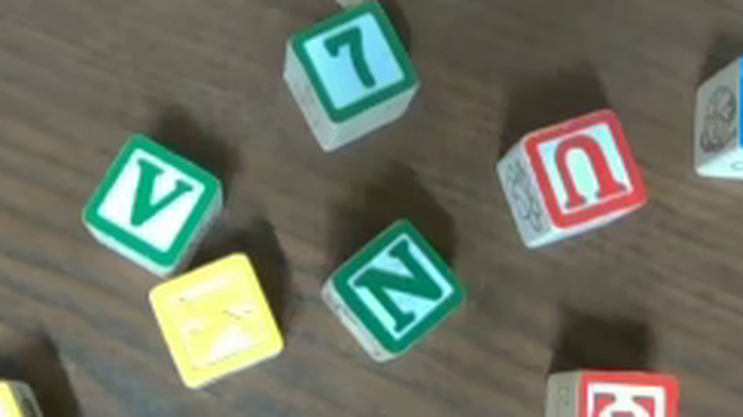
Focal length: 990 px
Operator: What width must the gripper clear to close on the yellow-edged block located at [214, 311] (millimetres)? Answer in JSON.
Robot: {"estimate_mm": 31}
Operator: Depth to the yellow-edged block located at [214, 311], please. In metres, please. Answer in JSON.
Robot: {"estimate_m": 0.281}
